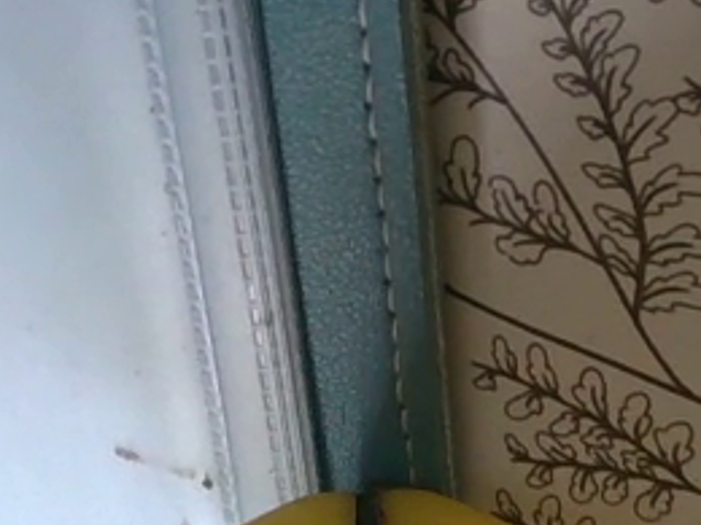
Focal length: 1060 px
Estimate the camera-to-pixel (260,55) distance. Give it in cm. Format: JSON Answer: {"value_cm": 8.0}
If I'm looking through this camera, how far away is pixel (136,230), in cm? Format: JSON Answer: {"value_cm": 9.2}
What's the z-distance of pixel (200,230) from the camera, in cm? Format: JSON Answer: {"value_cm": 8.8}
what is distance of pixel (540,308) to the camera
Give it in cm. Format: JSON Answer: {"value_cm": 8.5}
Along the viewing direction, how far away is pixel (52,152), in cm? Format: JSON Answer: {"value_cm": 9.3}
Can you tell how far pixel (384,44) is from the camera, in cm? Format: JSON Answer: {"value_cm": 7.7}
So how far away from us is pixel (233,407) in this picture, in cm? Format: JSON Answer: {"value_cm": 9.5}
